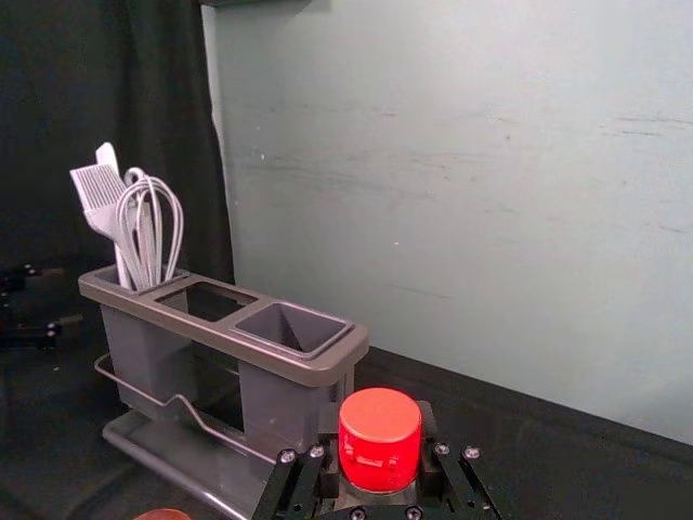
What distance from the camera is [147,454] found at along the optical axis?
35.8 centimetres

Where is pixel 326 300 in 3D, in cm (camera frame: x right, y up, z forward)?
(-4.3, -8.9, 95.3)

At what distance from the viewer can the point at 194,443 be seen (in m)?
0.38

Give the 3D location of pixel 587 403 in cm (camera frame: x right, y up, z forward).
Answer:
(42.3, -25.0, 73.9)

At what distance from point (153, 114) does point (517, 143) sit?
0.68m

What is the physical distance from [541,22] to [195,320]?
0.62m

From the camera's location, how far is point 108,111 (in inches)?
31.12

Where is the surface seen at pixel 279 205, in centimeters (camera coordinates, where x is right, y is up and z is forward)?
(-14.4, 12.2, 93.4)

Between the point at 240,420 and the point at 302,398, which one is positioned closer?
the point at 302,398

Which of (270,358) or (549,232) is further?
(549,232)

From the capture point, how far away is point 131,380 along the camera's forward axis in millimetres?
354

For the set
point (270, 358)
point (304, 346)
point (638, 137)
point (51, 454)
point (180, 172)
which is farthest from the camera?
point (180, 172)

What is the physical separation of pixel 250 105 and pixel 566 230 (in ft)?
2.13

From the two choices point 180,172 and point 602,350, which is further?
point 180,172

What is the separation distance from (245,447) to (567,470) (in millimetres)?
283

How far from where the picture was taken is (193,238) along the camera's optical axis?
0.97 metres

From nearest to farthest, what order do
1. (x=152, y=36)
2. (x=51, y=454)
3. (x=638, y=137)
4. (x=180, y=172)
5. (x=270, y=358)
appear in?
(x=270, y=358) < (x=51, y=454) < (x=638, y=137) < (x=152, y=36) < (x=180, y=172)

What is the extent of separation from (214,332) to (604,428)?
39.2cm

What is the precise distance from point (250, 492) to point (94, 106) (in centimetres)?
74.4

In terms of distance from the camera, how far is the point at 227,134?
0.94 m

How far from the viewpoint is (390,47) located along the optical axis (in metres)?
0.71

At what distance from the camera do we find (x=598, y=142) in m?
0.61

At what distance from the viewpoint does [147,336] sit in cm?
32.7
